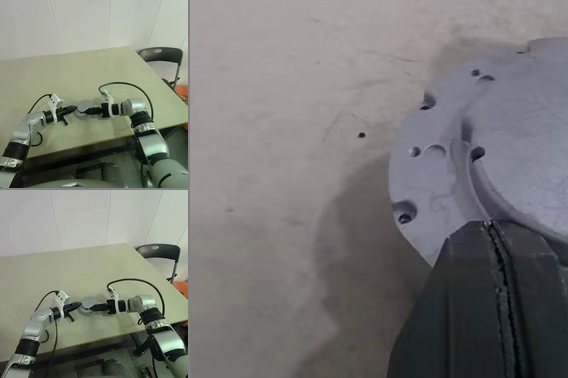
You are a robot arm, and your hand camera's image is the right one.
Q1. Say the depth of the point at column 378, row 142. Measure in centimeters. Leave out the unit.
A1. 16.5

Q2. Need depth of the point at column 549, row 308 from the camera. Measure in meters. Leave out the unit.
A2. 0.063

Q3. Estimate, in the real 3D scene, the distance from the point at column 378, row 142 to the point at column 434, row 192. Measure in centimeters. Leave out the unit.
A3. 5.7

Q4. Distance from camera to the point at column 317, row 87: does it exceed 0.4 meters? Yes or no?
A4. No.

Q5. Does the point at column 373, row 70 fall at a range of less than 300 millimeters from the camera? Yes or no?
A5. Yes.

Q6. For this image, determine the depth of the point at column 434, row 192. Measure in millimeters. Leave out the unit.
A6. 111

